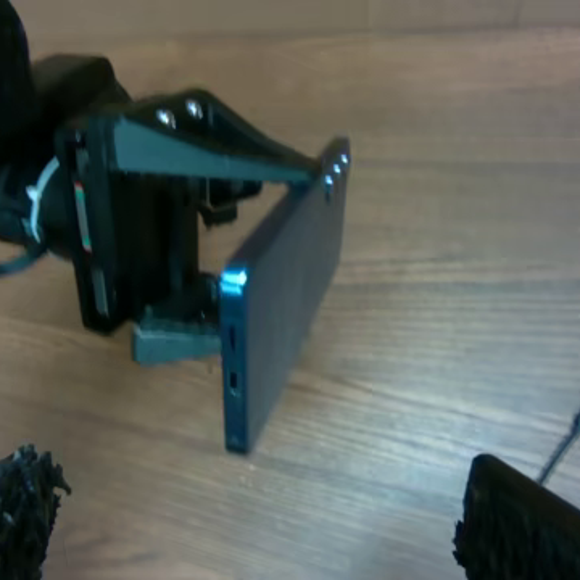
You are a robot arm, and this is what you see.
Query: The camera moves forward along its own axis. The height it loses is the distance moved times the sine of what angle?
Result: 64 deg
